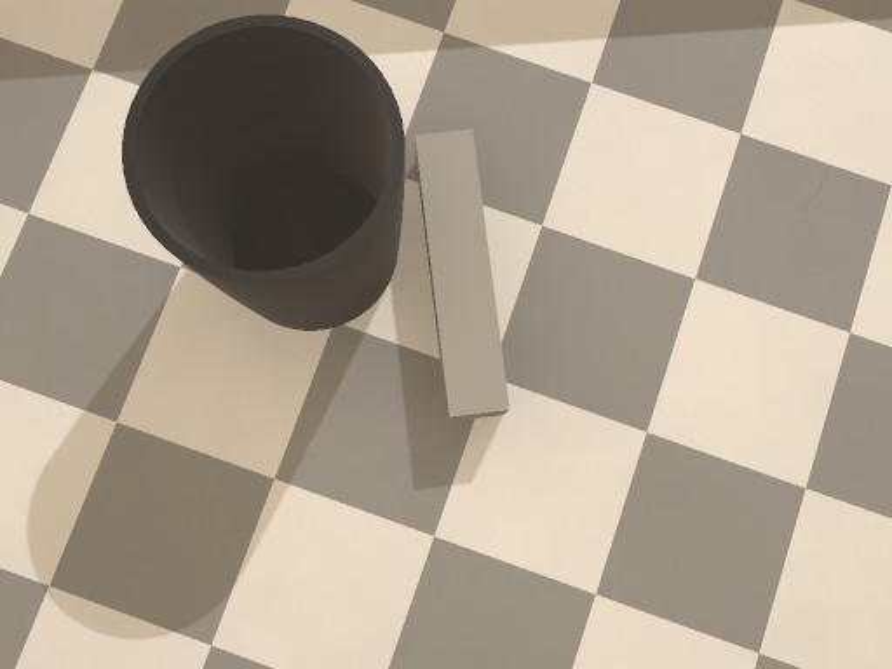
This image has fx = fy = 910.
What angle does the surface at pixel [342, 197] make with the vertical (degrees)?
90 degrees.
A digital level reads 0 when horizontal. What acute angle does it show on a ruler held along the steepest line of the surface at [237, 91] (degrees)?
88 degrees.
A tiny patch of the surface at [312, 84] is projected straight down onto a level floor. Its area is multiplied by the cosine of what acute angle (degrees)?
88 degrees.
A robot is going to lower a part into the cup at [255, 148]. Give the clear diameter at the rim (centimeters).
5.9 centimetres.
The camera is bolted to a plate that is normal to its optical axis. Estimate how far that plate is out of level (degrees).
9 degrees.
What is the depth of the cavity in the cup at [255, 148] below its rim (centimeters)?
8.7 centimetres.
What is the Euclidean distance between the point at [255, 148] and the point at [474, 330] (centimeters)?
8.6 centimetres.
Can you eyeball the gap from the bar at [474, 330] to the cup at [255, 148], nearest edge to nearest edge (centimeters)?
0.7 centimetres.
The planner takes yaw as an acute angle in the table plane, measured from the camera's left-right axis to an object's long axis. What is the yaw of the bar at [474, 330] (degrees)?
83 degrees.
